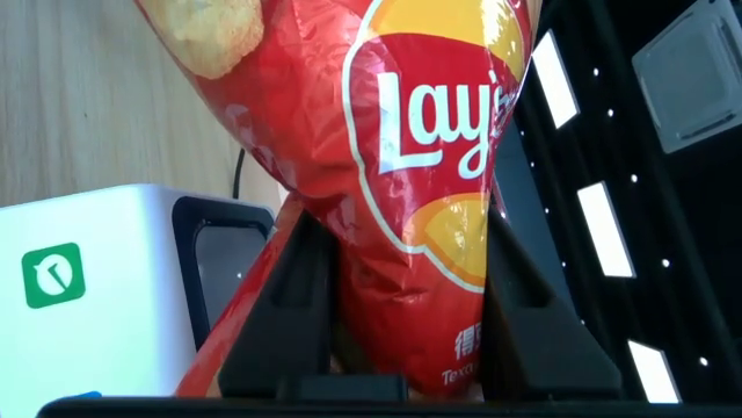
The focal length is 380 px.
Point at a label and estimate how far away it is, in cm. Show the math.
Pixel: (52, 262)
Edge pixels: (47, 247), (58, 303)
Span in the image = sqrt((58 - 47)**2 + (303 - 247)**2) = 57 px
Physical span ~ 1.2 cm
Depth = focal length * physical span / span in the image = 380 * 1.2 / 57 = 8.0 cm
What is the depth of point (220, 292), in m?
0.114
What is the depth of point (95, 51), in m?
0.183
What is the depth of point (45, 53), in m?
0.152
